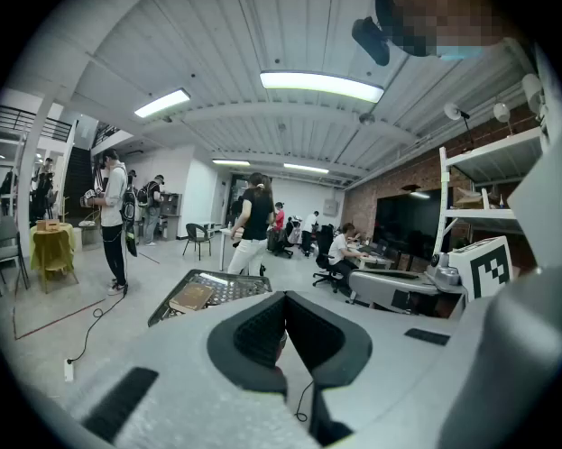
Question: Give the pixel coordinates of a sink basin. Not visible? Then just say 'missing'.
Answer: missing

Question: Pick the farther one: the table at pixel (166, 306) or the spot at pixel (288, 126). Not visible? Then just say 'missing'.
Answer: The spot at pixel (288, 126) sits farther back.

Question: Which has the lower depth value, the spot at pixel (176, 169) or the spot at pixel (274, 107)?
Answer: That would be the spot at pixel (274, 107).

